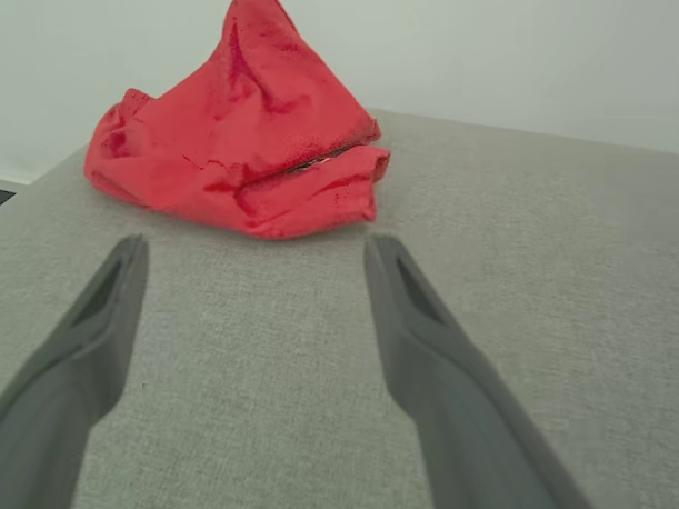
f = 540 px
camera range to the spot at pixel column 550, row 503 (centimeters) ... 6.3
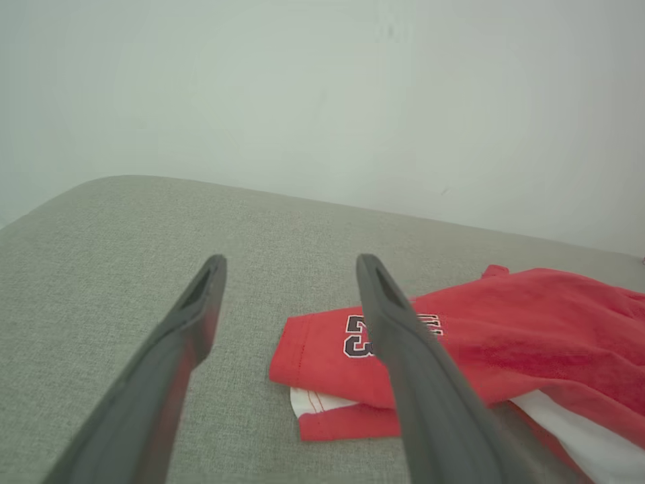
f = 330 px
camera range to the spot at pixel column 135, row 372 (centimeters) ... 6.3
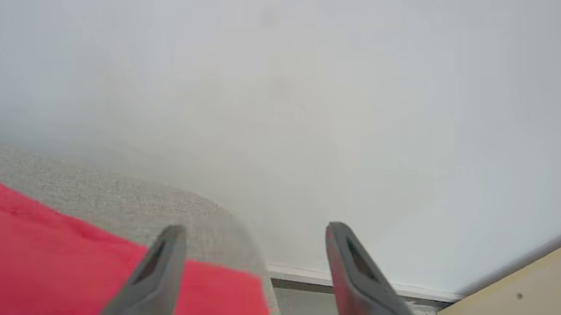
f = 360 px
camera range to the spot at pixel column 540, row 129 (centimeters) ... 49.7
